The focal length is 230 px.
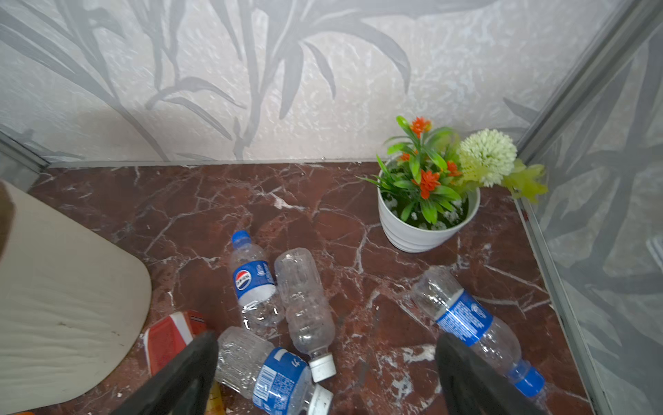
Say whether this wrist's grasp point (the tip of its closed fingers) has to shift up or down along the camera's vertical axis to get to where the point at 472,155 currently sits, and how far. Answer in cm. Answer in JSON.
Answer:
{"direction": "up", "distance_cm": 10.8}

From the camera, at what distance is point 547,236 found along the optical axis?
16.46 inches

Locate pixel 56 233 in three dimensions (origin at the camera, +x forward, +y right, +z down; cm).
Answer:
(28.5, -32.6, 2.8)

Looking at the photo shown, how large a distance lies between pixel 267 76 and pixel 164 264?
37.2 cm

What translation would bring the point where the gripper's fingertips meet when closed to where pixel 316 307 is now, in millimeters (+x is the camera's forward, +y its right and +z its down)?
(224, -8, 75)

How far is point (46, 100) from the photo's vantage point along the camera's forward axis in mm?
485

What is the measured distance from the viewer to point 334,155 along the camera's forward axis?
1.705ft

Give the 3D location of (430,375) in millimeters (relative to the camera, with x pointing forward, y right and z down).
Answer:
(310, 144, 207)

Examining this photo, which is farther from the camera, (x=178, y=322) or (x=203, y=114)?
(x=203, y=114)

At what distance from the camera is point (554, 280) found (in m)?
0.39

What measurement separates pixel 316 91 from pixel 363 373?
42.4 cm

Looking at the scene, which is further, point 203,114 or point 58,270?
point 203,114

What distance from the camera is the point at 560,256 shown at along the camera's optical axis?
1.276ft

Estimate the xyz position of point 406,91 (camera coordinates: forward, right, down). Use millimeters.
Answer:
(400, 144, -188)

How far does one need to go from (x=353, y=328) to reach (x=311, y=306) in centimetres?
8.1

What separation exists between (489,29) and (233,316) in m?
0.54

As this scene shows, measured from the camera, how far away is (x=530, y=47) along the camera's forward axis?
12.96 inches

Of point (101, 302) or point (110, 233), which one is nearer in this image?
point (101, 302)

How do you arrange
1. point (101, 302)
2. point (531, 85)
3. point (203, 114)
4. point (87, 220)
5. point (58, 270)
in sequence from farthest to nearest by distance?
1. point (87, 220)
2. point (203, 114)
3. point (531, 85)
4. point (101, 302)
5. point (58, 270)

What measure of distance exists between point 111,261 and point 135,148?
1.137ft

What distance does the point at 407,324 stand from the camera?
13.49 inches

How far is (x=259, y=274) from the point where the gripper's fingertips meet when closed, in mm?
278

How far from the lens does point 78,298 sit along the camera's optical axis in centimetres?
29.0

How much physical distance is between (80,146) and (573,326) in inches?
42.31

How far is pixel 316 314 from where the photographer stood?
313 mm

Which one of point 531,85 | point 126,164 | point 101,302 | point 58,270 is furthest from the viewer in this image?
point 126,164

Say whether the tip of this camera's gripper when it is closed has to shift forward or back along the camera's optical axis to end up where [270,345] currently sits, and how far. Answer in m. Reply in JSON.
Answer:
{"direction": "forward", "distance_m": 0.220}
